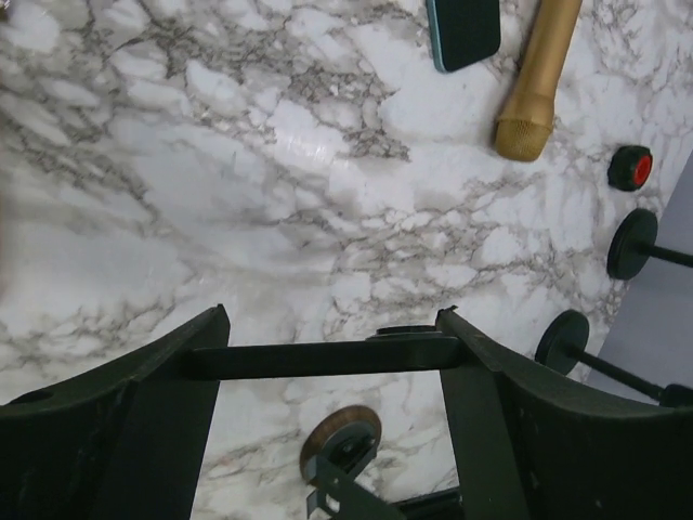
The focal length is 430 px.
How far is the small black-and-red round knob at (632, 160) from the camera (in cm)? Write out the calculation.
True size ≈ 5.5 cm
Endpoints: (623, 189), (638, 145)
Size in pixels = sqrt((638 - 623)^2 + (189 - 145)^2) = 46 px
Distance from the camera = focal length * true size / size in pixels = 430 * 5.5 / 46 = 51.4 cm
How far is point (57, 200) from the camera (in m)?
0.229
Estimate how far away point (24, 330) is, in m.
0.241
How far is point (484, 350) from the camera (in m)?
0.102
